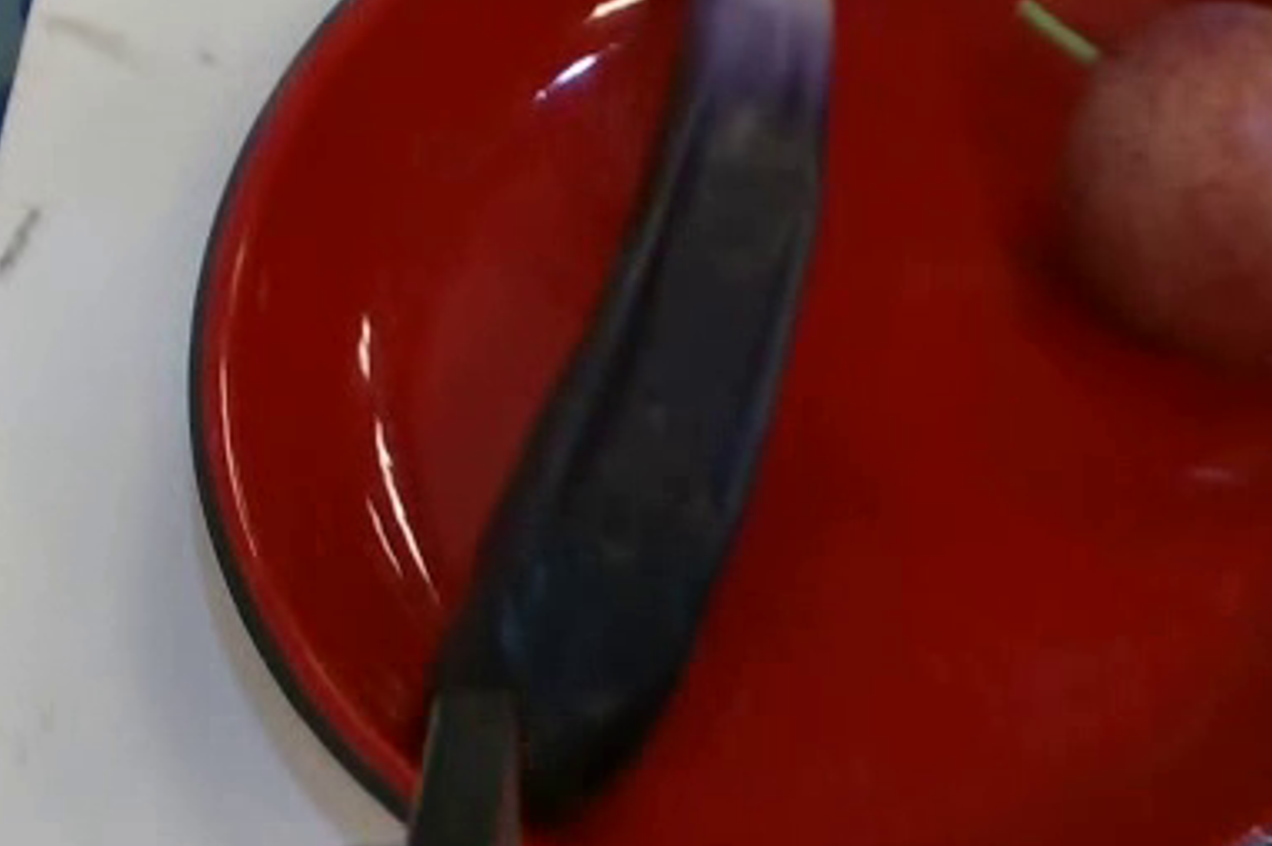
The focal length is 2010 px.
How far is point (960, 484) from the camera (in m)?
0.379
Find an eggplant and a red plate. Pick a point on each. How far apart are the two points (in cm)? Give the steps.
Eggplant: pixel (607, 537), depth ≈ 34.3 cm
Red plate: pixel (1083, 604), depth ≈ 36.5 cm
Offset in the image plane ≈ 8.7 cm
Depth offset = 36.5 - 34.3 = 2.2 cm
Total distance = √(offset in the image plane² + depth offset²) = √(8.7² + 2.2²) = 9.0 cm
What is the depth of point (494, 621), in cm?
34.2
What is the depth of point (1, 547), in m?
0.408
